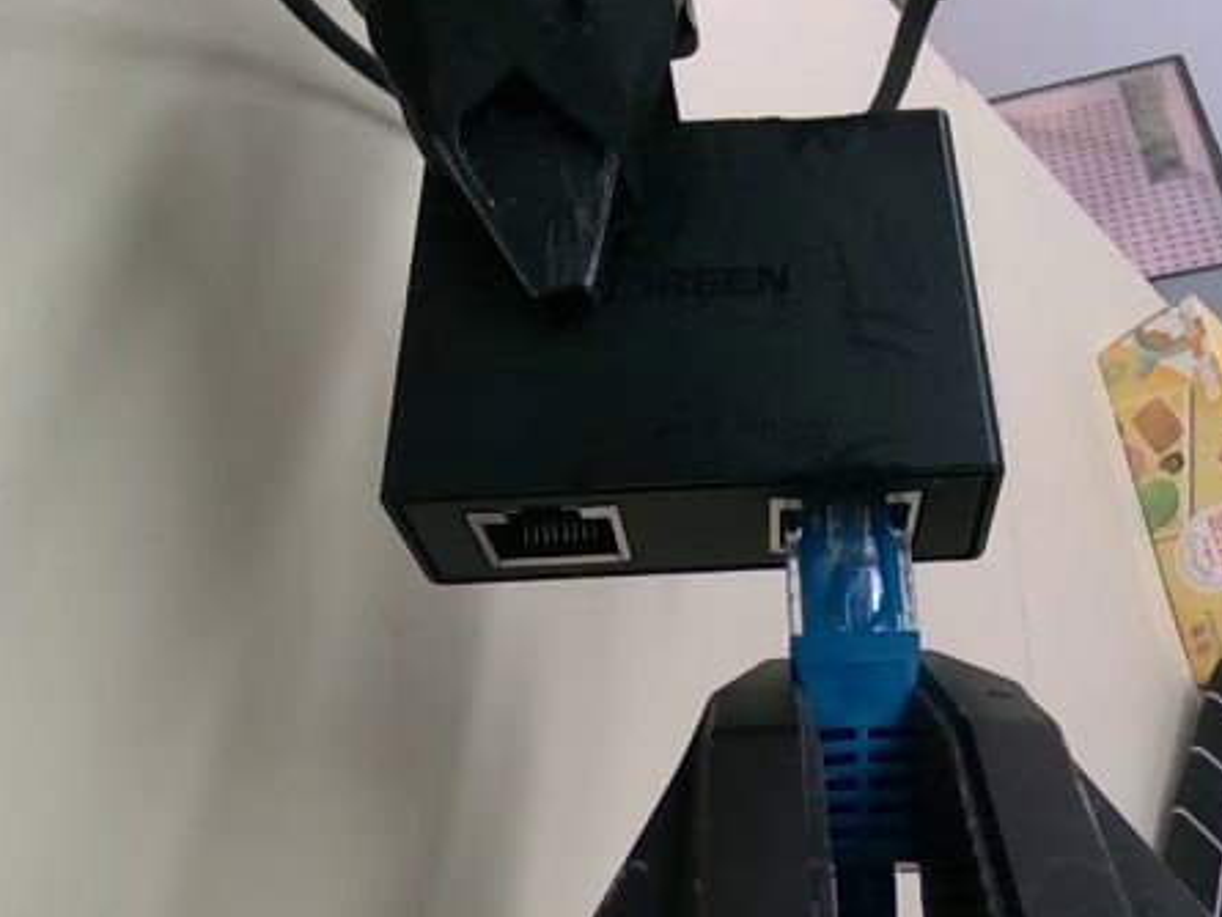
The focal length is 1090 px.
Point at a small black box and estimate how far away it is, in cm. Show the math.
Location: (778, 347)
Endpoints: (401, 361), (980, 333)
Size in the image = √((980 − 401)² + (361 − 333)²) = 580 px
Actual size ≈ 5.9 cm
Distance = focal length × actual size / size in the image = 1090 × 5.9 / 580 = 11.1 cm
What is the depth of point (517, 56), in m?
0.106
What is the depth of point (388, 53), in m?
0.104
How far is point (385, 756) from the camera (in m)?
0.188
